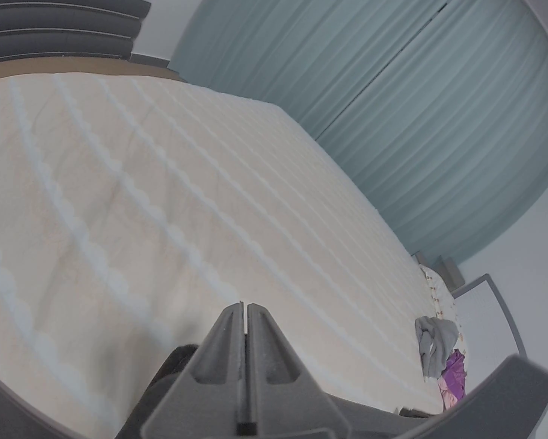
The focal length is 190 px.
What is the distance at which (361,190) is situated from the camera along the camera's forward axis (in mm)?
1470

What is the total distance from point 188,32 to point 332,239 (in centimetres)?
223.1

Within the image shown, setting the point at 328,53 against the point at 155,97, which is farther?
the point at 328,53

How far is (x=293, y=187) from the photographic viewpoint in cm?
47.0

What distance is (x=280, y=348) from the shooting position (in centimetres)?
6.5

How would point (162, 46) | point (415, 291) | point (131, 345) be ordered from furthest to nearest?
point (162, 46) → point (415, 291) → point (131, 345)

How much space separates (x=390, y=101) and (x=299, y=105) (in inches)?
25.89

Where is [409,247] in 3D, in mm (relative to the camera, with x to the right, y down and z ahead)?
(1193, 253, 1556)

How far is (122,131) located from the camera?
0.211 m

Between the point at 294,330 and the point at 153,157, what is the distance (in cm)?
29.8

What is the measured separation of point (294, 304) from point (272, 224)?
0.131 m

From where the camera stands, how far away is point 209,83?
1470 millimetres

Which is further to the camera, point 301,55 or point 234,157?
point 301,55

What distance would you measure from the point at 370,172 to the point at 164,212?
150.4cm

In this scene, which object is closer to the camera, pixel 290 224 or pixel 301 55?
pixel 290 224

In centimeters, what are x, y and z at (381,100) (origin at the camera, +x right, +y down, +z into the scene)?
(77.0, -79.9, 114.0)

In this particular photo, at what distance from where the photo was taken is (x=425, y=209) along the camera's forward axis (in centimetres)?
136.3

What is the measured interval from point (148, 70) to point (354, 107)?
5.872ft

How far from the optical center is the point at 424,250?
5.003ft

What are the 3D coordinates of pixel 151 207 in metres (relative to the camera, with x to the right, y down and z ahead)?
(-0.135, -0.013, 0.188)

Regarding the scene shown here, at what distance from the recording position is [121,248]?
0.144m

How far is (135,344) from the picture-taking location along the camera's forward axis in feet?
0.370

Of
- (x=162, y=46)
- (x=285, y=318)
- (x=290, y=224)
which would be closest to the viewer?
(x=285, y=318)
